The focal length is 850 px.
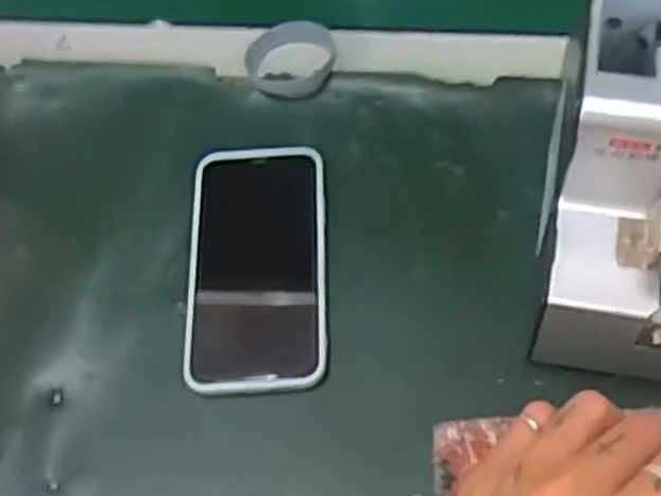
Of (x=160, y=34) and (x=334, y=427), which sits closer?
(x=334, y=427)

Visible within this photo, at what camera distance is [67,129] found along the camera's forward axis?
1.764 ft

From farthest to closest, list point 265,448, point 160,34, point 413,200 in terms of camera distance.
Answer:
point 160,34, point 413,200, point 265,448

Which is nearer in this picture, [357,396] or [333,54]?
[357,396]

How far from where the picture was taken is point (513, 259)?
1.547 ft

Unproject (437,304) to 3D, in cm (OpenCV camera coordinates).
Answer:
(5.9, 3.1, 47.2)

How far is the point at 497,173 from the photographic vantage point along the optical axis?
0.494 metres

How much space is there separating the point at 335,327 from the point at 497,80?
185 millimetres

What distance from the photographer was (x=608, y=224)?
38.6 centimetres

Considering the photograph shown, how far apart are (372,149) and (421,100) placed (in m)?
0.044

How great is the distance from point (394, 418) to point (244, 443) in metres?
0.077

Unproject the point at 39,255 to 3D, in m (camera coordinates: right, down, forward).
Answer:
(-0.168, 0.004, 0.512)

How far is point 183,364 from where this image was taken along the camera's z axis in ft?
1.498

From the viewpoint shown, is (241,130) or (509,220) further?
(241,130)

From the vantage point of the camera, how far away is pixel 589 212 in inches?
15.40

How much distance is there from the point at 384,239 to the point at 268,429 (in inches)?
4.96

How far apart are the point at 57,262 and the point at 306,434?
7.18 inches

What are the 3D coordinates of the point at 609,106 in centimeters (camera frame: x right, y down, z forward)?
(11.5, -5.8, 34.4)

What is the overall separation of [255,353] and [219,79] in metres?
0.192

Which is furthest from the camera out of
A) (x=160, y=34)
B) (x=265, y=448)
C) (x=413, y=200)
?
(x=160, y=34)

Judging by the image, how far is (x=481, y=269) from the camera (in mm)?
475

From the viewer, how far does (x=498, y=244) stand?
478 millimetres

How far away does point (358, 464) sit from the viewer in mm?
432
